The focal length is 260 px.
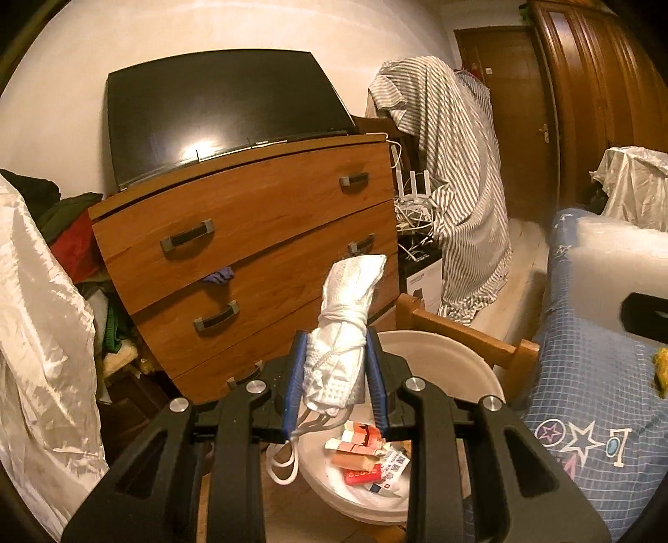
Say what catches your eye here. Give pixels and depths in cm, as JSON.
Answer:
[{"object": "dark television", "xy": [217, 116], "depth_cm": 57.9}]

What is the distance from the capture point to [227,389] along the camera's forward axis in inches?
21.83

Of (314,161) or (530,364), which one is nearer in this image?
(530,364)

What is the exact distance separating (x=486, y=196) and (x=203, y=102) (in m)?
1.359

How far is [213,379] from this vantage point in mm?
525

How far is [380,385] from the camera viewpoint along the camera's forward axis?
7.9 cm

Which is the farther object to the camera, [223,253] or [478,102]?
[478,102]

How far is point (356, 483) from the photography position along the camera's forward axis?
11.20 inches

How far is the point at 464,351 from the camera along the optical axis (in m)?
0.293

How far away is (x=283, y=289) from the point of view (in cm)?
60.2

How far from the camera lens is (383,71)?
1.103 meters

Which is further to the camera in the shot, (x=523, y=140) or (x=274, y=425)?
(x=523, y=140)

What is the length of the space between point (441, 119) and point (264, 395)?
1.384 metres

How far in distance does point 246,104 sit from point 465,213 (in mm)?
998

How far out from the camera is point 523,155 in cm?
175.5

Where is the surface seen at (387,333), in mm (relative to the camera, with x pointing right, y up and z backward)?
(72, -80, -356)

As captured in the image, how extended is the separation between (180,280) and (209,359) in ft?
0.654

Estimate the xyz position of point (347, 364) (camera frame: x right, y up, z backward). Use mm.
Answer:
(5, -36, -101)
